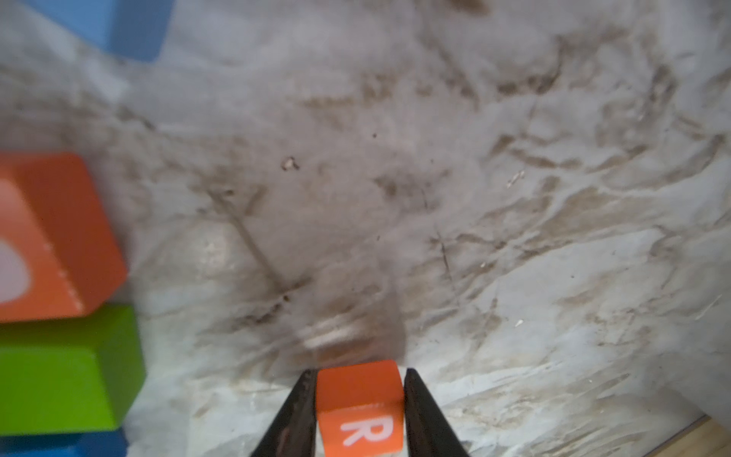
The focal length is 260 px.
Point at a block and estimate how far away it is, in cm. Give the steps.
Location: (62, 262)
Edge pixels: (63, 153), (63, 317)
Span in the image = 317 - 153 = 164 px
Real span ≈ 3.1 cm
Distance from the camera = focal length * real span / span in the image = 260 * 3.1 / 164 = 4.9 cm
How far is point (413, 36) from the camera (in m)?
0.056
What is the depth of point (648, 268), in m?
0.105
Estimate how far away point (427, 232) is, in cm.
7.8
